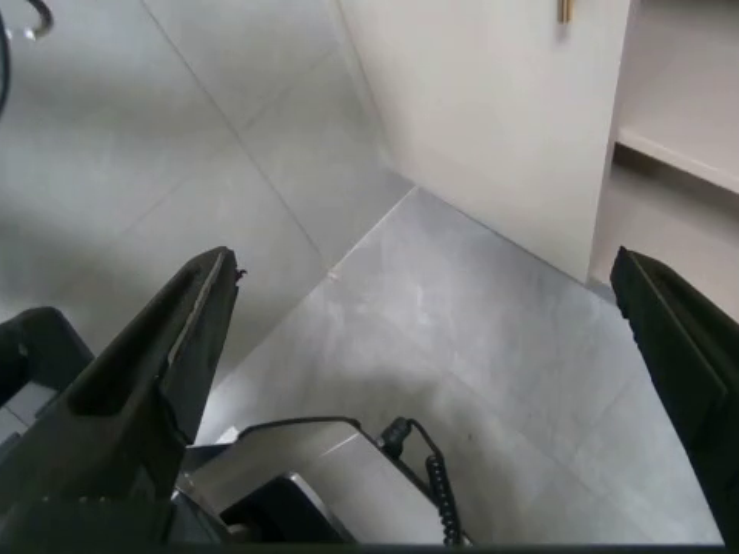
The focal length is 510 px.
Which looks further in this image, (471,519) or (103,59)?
(471,519)

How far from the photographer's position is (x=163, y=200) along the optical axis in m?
0.719

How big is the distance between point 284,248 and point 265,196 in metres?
0.124

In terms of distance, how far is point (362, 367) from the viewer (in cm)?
94.4

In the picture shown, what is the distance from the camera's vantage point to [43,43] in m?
0.538

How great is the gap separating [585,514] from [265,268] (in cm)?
65.4

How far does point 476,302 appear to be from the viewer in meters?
0.904

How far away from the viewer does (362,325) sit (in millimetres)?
975

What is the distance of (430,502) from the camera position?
634mm

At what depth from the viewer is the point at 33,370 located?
0.515m

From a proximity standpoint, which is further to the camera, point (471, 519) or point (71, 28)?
point (471, 519)

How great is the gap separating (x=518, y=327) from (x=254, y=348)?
0.525 metres

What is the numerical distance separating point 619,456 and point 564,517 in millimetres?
122

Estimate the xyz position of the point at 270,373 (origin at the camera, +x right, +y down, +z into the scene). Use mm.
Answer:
(-198, 194, 1018)

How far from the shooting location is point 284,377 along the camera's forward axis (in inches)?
39.46

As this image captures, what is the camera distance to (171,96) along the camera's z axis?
649 mm

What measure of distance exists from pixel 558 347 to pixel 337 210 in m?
0.467

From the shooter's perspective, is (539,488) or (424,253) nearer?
(539,488)

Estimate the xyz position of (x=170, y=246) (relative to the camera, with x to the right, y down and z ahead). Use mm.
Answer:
(-299, -45, 768)

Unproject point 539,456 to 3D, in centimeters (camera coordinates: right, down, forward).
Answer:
(26.5, 27.9, 76.7)

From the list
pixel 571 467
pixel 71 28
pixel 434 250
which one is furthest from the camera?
pixel 434 250

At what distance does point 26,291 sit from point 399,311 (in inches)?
22.89

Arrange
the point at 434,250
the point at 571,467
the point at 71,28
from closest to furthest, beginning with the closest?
the point at 71,28
the point at 571,467
the point at 434,250
